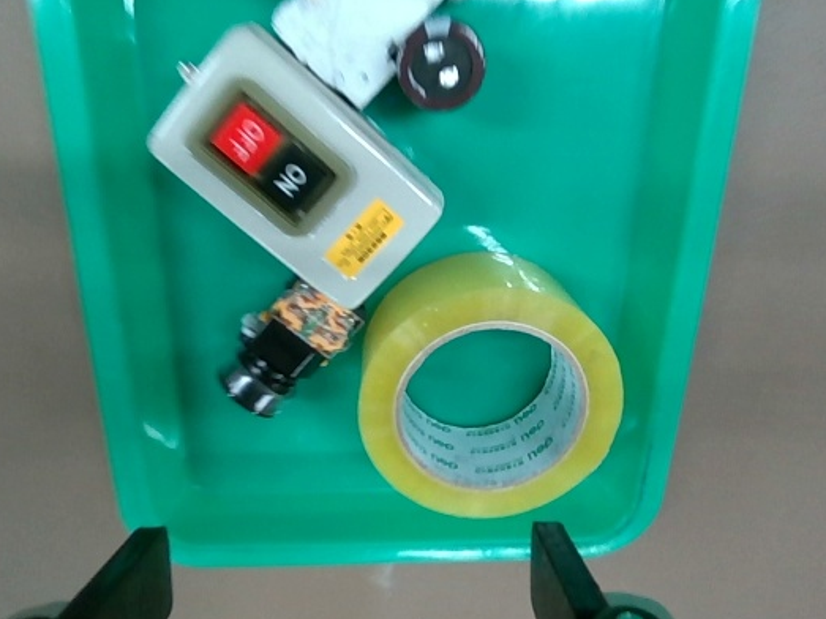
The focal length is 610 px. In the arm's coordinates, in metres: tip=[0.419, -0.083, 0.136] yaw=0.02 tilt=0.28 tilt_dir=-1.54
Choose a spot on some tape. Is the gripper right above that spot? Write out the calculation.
Tape: pixel (504, 468)
Spot straight below the gripper: (364, 381)
Offset right in the image ≈ 0.062 m
Offset up in the image ≈ -0.054 m
Image right, in the arm's axes = (cos(yaw), sin(yaw)) = (cos(0.02), sin(0.02)) = (1.000, 0.020)
Image up, in the arm's axes = (-sin(yaw), cos(yaw)) = (-0.020, 1.000)
Move = offset right × image right + offset up × image up = 0.062 × (1.000, 0.020) + (-0.054) × (-0.020, 1.000) = (0.063, -0.053) m
New position = tip + move = (0.419, -0.083) + (0.063, -0.053) = (0.482, -0.136) m
Length of the move = √(0.063² + (-0.053)²) = 0.082 m
Lined up (within 0.02 m)? 0.082 ≥ 0.02, so no
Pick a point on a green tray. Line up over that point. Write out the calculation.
Green tray: pixel (593, 141)
Spot straight below the gripper: (364, 381)
Offset right in the image ≈ 0.100 m
Offset up in the image ≈ 0.086 m
Image right, in the arm's axes = (cos(yaw), sin(yaw)) = (cos(0.02), sin(0.02)) = (1.000, 0.020)
Image up, in the arm's axes = (-sin(yaw), cos(yaw)) = (-0.020, 1.000)
Move = offset right × image right + offset up × image up = 0.100 × (1.000, 0.020) + 0.086 × (-0.020, 1.000) = (0.098, 0.088) m
New position = tip + move = (0.419, -0.083) + (0.098, 0.088) = (0.517, 0.005) m
Length of the move = √(0.098² + 0.088²) = 0.132 m
Lined up to begin with (within 0.02 m)? 0.132 ≥ 0.02, so no
